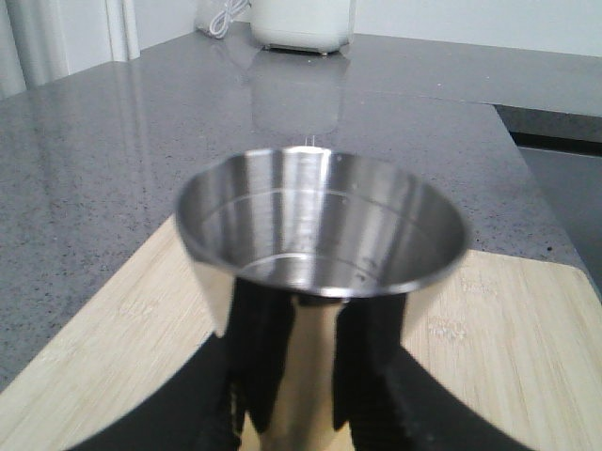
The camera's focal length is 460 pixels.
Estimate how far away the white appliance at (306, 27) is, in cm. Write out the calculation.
Actual size ≈ 20.8 cm
Opposite edges: (251, 27), (353, 27)
Size in the image = 353 − 251 = 102 px
Distance = focal length × actual size ÷ size in the image = 460 × 20.8 ÷ 102 = 93.8 cm
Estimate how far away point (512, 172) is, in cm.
48.6
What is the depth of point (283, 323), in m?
0.063
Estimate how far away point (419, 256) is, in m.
0.099
